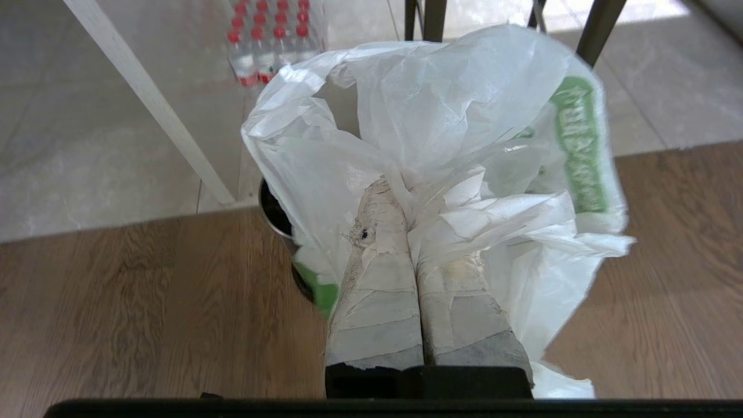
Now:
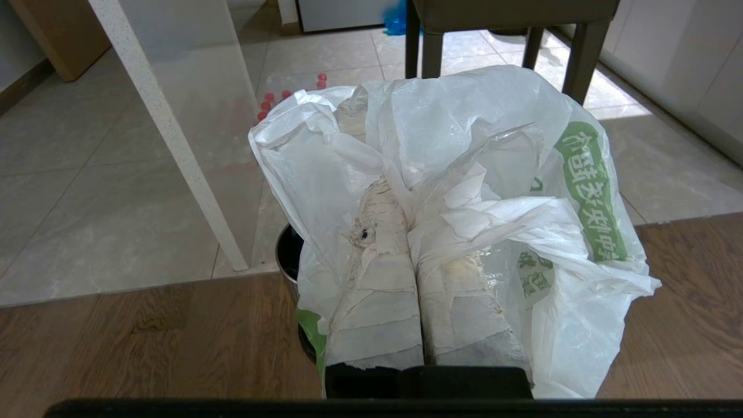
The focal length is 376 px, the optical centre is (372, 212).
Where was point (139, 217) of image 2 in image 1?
[112, 144]
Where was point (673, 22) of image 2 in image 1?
out of view
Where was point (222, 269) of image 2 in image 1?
[207, 202]
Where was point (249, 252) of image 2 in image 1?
[235, 184]
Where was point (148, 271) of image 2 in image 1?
[129, 206]
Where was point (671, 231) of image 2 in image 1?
[692, 158]
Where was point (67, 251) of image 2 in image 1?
[37, 184]
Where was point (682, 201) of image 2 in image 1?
[709, 123]
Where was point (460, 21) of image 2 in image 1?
out of view
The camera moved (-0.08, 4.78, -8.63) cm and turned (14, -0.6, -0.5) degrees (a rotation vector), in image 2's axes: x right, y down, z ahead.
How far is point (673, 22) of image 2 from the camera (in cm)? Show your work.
Match in image 1: out of view, so can't triangulate
Depth by eye ~ 133.6 cm
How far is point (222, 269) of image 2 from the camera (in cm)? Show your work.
Match in image 1: (207, 202)
Lens distortion: small
Corrected for the turn = (207, 202) rotated by (-14, 0.6, 0.5) degrees = (208, 294)
Shift in y = 294 - 269 = 25 px
Pixels from centre = 294 - 212 = 82 px
Depth = (focal length * move down - pixels from centre * move ahead) / shift = (376 * 4.78 - 82 * (-8.63)) / 25 = (1797.28 - (-707.66)) / 25 = 2504.94 / 25 = 100.2 cm
